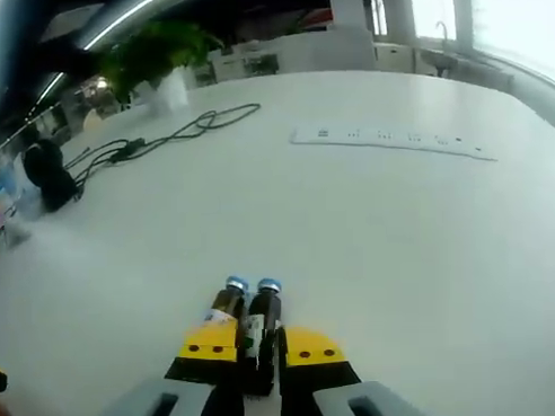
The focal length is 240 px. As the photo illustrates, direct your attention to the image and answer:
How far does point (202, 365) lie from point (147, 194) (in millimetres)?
264

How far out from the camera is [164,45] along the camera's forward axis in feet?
1.532

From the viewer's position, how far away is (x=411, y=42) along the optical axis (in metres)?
2.478

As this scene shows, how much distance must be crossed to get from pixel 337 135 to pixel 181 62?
506 millimetres

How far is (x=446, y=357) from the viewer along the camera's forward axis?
0.089 meters

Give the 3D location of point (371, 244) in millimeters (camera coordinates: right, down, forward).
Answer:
(69, 26, 164)

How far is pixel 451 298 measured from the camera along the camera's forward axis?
0.116 metres

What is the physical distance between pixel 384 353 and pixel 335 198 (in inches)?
5.38

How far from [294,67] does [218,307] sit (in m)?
1.138

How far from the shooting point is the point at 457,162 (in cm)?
22.1

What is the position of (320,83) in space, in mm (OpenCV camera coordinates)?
(117, -326, 561)

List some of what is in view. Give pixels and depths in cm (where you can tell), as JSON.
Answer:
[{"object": "white power strip", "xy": [391, 142], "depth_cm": 27.1}, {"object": "white table", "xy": [403, 237], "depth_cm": 16.2}, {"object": "potted plant", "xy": [160, 51], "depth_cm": 47.4}, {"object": "black cable", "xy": [179, 134]}]

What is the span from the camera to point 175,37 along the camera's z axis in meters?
0.465

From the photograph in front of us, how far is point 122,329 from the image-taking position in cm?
13.4

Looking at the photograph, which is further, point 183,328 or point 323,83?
point 323,83

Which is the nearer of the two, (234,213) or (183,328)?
(183,328)

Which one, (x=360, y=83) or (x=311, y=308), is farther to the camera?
(x=360, y=83)

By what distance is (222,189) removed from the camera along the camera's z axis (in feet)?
0.816
